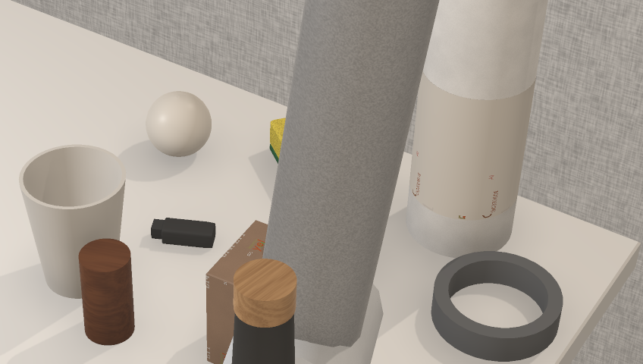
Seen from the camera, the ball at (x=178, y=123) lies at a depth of 1213 mm.
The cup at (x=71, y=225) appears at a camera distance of 1047 mm.
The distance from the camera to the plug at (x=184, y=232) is 1148 mm.
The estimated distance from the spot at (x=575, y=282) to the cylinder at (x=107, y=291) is 372 mm.
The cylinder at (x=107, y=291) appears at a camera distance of 1033 mm.
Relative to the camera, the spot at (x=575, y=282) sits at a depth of 1142 mm.
